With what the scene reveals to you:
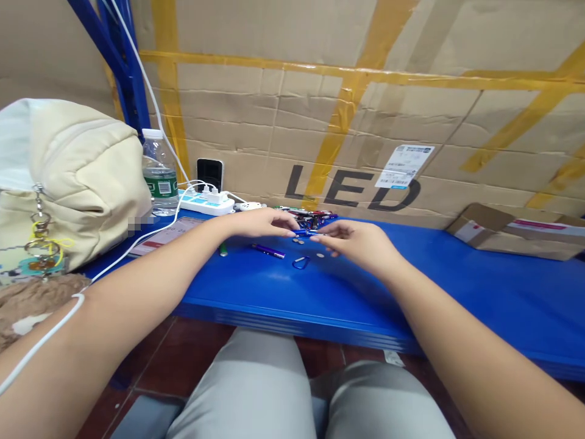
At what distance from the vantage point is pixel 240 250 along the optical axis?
327 millimetres

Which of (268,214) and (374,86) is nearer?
(268,214)

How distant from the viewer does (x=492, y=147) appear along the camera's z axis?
0.487 m

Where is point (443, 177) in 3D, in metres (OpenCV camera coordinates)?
(0.347, -0.131, 0.532)

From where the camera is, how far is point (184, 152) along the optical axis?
453mm

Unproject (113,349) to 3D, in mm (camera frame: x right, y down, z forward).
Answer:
(-162, 158, 147)

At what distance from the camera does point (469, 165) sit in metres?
0.513

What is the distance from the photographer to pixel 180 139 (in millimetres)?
435

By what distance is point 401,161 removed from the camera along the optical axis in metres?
0.500

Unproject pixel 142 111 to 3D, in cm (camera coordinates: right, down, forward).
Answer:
(-33.0, -31.6, 37.0)

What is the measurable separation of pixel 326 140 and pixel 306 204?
213mm

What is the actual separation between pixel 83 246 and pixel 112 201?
0.292ft

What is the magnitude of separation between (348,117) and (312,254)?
0.382 meters

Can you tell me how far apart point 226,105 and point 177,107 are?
0.111 metres

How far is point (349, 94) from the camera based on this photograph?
1.331 feet

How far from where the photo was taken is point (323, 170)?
20.21 inches

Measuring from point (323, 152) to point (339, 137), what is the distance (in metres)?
0.051

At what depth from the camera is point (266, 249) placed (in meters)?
0.342

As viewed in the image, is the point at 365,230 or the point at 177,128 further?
the point at 177,128

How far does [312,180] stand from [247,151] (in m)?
0.192
